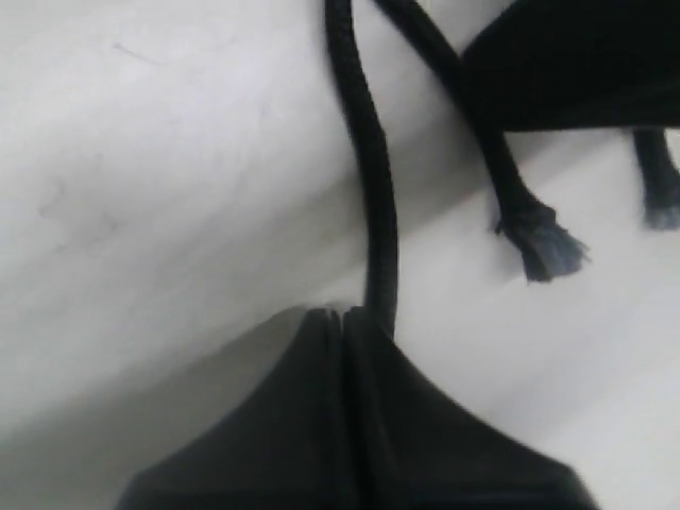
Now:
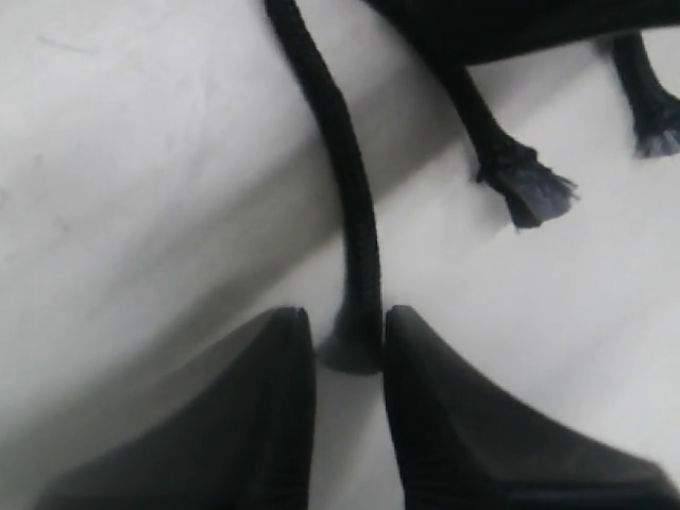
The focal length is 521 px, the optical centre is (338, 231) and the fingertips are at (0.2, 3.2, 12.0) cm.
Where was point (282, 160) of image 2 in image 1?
[319, 189]
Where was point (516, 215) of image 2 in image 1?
[529, 268]
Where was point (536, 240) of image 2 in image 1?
[544, 294]
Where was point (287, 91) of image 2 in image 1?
[333, 125]
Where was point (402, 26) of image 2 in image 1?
[448, 80]
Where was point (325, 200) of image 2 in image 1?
[353, 232]
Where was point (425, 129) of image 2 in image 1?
[454, 177]
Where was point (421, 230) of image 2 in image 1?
[439, 270]
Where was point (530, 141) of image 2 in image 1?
[551, 202]
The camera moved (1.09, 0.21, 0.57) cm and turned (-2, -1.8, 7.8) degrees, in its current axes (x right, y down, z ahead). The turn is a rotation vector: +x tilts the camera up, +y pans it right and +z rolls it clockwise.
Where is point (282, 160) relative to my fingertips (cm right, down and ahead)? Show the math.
Same point in image 1: (319, 189)
Lens distortion: small
Corrected for the turn = (319, 189) rotated by (2, 1.8, -7.8) degrees = (329, 173)
Shift in x = 329 - 282 = 47 px
Pixels from centre = 329 - 338 = -9 px
Depth = (focal length * move right - pixels from centre * move ahead) / shift = (521 * 1.09 - (-9) * 0.57) / 47 = (567.89 - (-5.13)) / 47 = 573.02 / 47 = 12.2 cm
Right of the camera = (x - centre x) * depth / focal length = (282 - 338) * 12.2 / 521 = -1.3 cm
Down from the camera = (y - centre y) * depth / focal length = (160 - 231) * 12.2 / 521 = -1.7 cm
Offset = (right, down, depth) - fingertips = (-1.3, -1.7, 12.2) - (0.2, 3.2, 12.0) = (-1.5, -4.9, 0.2) cm
Between the fingers? no
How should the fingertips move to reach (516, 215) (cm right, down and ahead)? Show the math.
Same point in image 1: (529, 268)
Lens distortion: small
Corrected for the turn = (529, 268) rotated by (2, 1.8, -7.8) degrees = (550, 222)
Shift in x = 550 - 516 = 34 px
Pixels from centre = 550 - 338 = 212 px
Depth = (focal length * move right - pixels from centre * move ahead) / shift = (521 * 1.09 - 212 * 0.57) / 34 = (567.89 - 120.84) / 34 = 447.05 / 34 = 13.1 cm
Right of the camera = (x - centre x) * depth / focal length = (516 - 338) * 13.1 / 521 = 4.5 cm
Down from the camera = (y - centre y) * depth / focal length = (215 - 231) * 13.1 / 521 = -0.4 cm
Offset = (right, down, depth) - fingertips = (4.5, -0.4, 13.1) - (0.2, 3.2, 12.0) = (4.3, -3.6, 1.1) cm
Between the fingers? no
